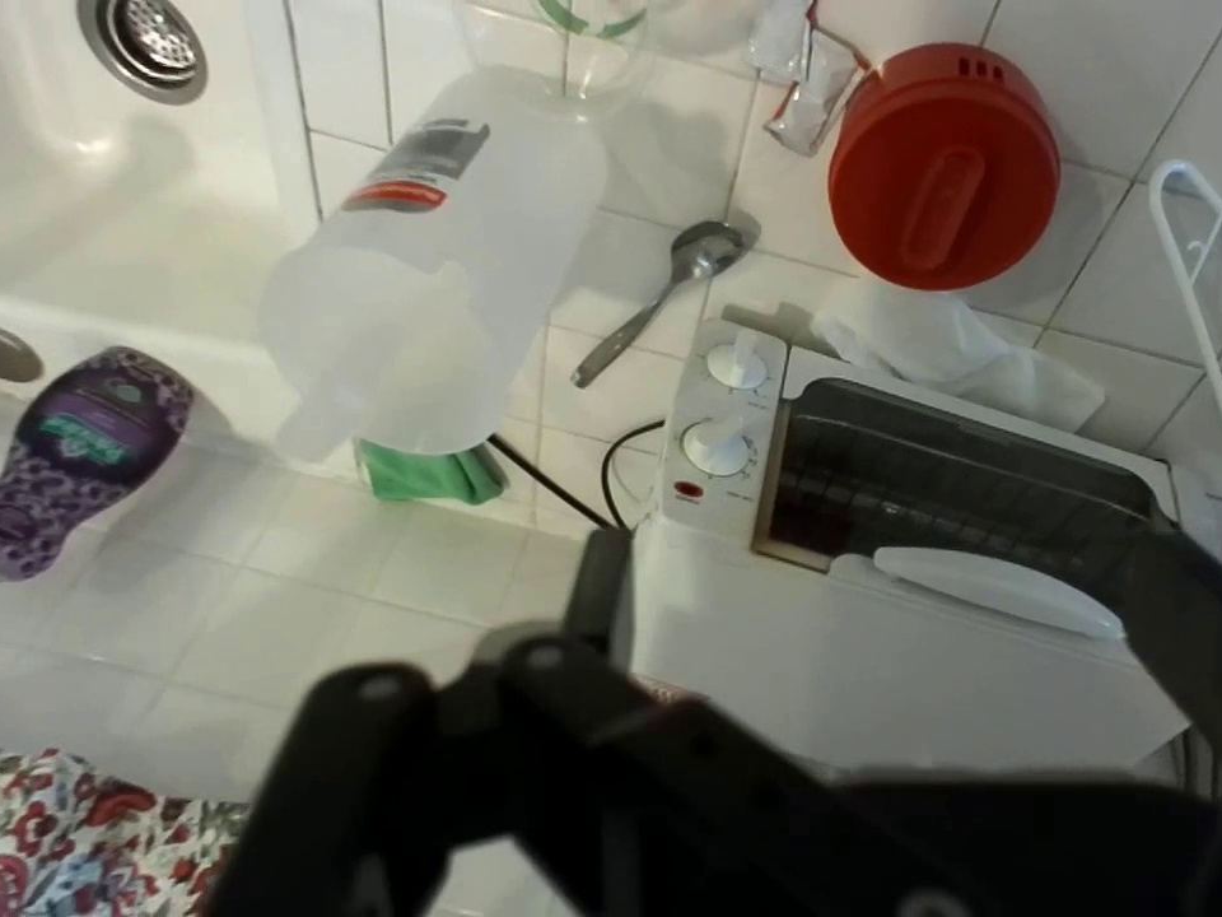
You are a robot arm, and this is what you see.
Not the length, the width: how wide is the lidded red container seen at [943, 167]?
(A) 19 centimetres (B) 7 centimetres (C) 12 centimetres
C
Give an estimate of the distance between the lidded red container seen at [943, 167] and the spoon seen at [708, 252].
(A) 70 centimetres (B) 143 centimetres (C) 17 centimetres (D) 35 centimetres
C
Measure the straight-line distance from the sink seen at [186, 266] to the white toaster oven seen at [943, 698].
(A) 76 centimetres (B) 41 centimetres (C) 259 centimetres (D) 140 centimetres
A
